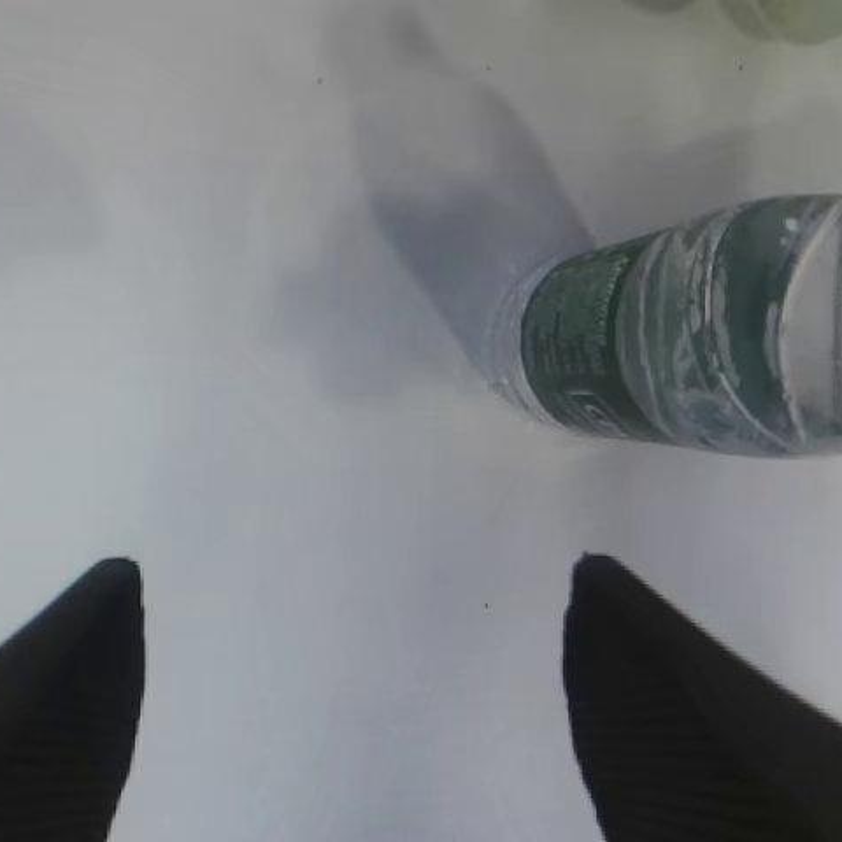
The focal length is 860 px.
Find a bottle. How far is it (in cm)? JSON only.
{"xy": [735, 332], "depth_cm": 17.4}
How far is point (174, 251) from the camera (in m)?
0.26
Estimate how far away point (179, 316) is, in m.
0.26
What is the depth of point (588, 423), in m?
0.24
